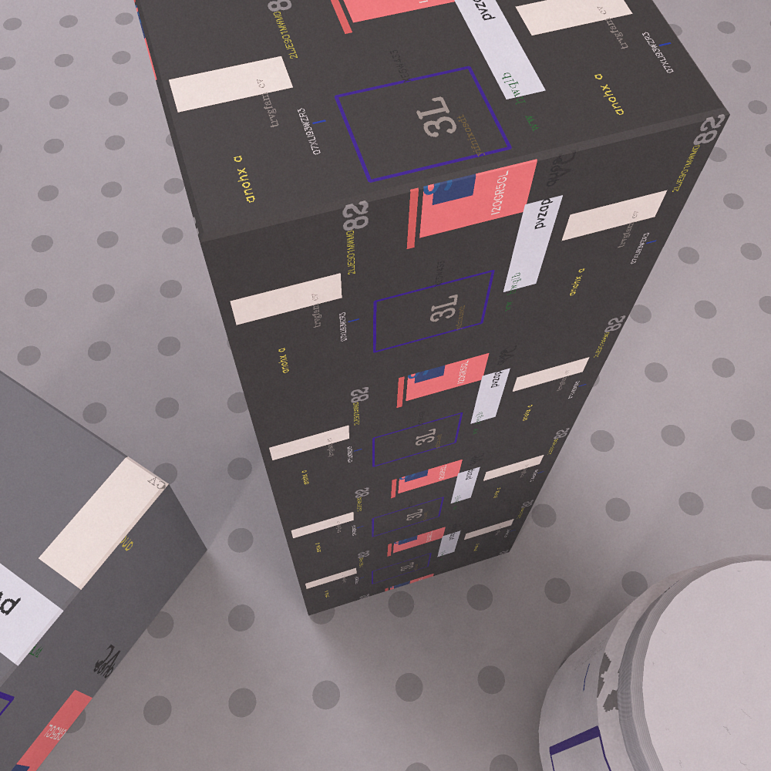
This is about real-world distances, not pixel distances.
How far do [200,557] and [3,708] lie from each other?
8.5 cm

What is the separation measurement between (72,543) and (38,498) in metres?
0.017

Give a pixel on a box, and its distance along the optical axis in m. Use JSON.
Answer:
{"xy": [423, 246], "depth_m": 0.120}

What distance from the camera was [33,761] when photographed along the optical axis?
0.259 meters

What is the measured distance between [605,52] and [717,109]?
17mm

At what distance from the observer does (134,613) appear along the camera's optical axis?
0.269m

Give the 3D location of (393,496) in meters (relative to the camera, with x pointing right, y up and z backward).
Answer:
(0.002, -0.027, -0.208)

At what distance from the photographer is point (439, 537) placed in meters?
0.254

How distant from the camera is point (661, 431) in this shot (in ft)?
1.058

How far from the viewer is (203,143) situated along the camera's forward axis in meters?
0.111

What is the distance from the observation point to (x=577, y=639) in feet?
0.939

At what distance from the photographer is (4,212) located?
0.365m

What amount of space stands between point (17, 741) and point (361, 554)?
0.363ft

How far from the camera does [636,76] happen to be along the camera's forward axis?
11.7 centimetres

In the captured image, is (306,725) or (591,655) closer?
(591,655)

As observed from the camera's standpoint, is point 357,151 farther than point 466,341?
No

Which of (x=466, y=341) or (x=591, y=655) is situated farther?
(x=591, y=655)

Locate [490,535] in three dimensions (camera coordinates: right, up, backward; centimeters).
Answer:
(3.4, -4.8, -27.1)
